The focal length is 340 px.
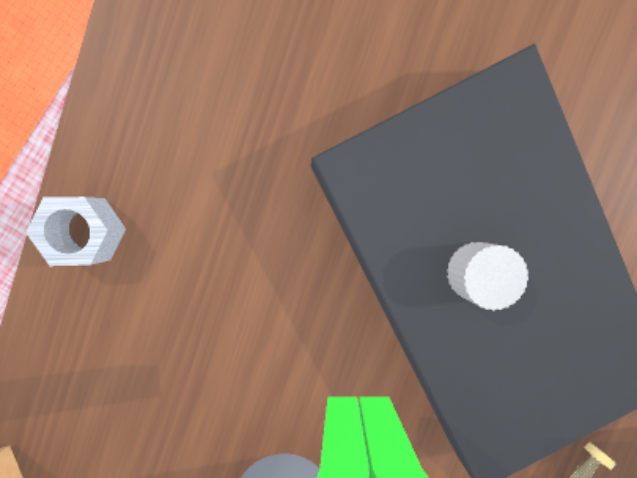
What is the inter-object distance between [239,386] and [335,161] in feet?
0.35

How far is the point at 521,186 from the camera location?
0.12 m

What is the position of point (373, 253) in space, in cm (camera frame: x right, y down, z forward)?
(2.1, 0.6, 12.4)

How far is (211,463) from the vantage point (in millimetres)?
152

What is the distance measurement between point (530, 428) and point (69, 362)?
193 millimetres

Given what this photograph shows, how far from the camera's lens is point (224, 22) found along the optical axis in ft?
0.46

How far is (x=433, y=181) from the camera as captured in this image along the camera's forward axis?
0.12m

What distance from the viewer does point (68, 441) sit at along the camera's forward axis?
149 mm

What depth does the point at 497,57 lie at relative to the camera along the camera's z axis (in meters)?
0.14

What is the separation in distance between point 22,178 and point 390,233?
149mm

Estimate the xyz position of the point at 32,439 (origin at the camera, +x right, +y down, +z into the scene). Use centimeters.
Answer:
(-12.4, 8.7, 14.8)

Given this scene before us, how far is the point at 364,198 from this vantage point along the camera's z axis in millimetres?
123

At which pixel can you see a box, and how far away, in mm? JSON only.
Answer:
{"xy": [526, 202], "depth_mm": 125}

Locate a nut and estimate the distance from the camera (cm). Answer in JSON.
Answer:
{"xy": [58, 238], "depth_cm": 13.6}

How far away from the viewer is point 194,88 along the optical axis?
0.14 meters

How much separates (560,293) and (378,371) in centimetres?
8.0

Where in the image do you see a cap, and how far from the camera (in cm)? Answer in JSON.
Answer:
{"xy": [488, 274], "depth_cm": 11.2}
